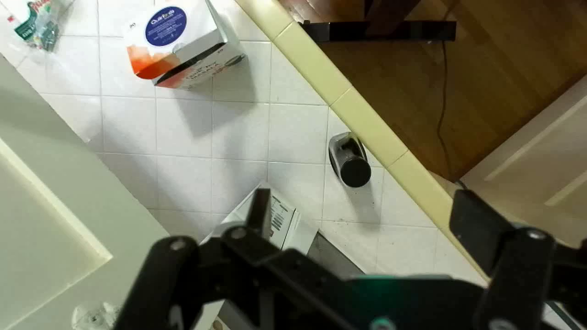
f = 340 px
Please compare the floor at <403, 91> and the tiled counter at <298, 132> and say which is nearer to the camera.
A) the floor B) the tiled counter
B)
Please tell me the depth of the spot at <488, 81> as seen from the camera.
A) 40cm B) 138cm C) 74cm D) 256cm
B)
Depth to the spot at <63, 27>, please.
A) 12cm B) 62cm C) 36cm D) 21cm
B)
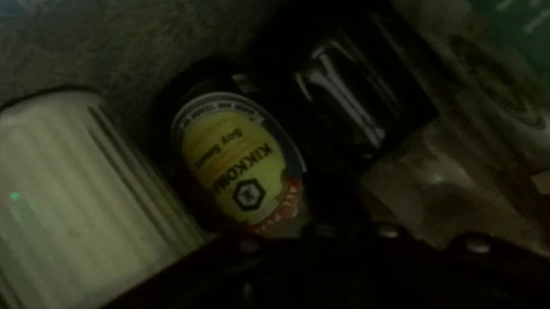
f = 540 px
Please tell me the depth of the kikkoman soy sauce bottle at <234, 160> as seen from the camera.
A) 6cm B) 11cm C) 21cm
C)
Depth to the spot at <490, 194>, please.
A) 23cm B) 12cm C) 3cm D) 6cm
A)
